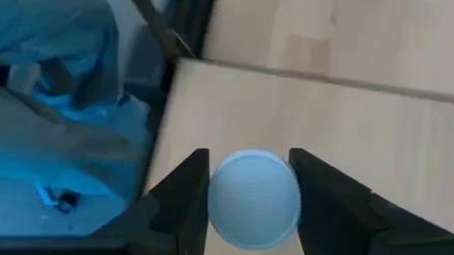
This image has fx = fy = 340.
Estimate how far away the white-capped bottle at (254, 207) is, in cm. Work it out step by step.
Real size ≈ 2.7 cm
Opposite edges: (254, 149), (254, 250)
Apparent size = 250 - 149 = 101 px
Depth = focal length · real size / apparent size = 340 · 2.7 / 101 = 9.1 cm
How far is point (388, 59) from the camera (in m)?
0.244
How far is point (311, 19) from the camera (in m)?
0.262
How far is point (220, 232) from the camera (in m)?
0.090
